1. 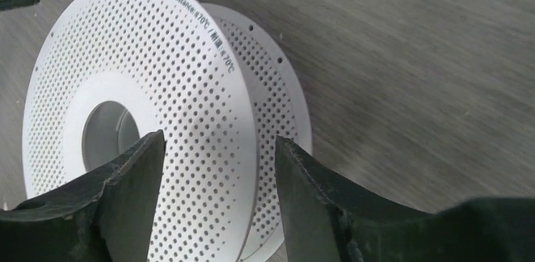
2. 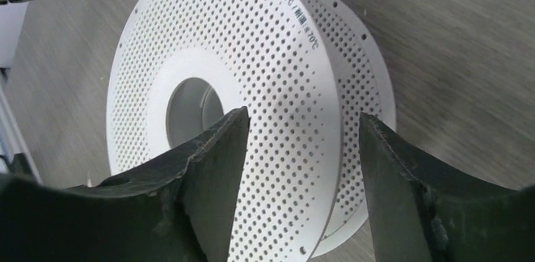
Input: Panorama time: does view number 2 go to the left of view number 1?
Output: yes
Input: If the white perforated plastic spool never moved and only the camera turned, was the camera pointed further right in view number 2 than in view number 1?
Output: no
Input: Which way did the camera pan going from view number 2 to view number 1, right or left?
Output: right
